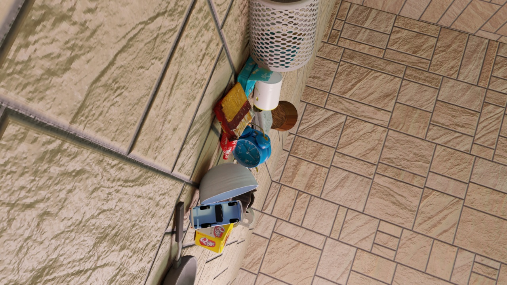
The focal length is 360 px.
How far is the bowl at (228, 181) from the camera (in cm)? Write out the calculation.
Opposite edges: (199, 200), (256, 181)
Physical span ≈ 14.8 cm
Span in the image = √((256 − 199)² + (200 − 181)²) = 60 px
Distance from the camera = focal length × physical span ÷ span in the image = 360 × 14.8 ÷ 60 = 88.8 cm
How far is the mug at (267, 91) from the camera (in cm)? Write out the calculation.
Opposite edges: (273, 71), (266, 110)
Physical span ≈ 12.3 cm
Span in the image = √((273 − 266)² + (110 − 71)²) = 40 px
Distance from the camera = focal length × physical span ÷ span in the image = 360 × 12.3 ÷ 40 = 110.7 cm
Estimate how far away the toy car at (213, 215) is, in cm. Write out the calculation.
Opposite edges: (190, 218), (242, 210)
Physical span ≈ 13.0 cm
Span in the image = √((242 − 190)² + (218 − 210)²) = 53 px
Distance from the camera = focal length × physical span ÷ span in the image = 360 × 13.0 ÷ 53 = 88.3 cm
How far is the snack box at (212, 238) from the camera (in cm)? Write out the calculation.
Opposite edges: (194, 233), (230, 232)
Physical span ≈ 10.5 cm
Span in the image = √((230 − 194)² + (233 − 232)²) = 36 px
Distance from the camera = focal length × physical span ÷ span in the image = 360 × 10.5 ÷ 36 = 105.0 cm
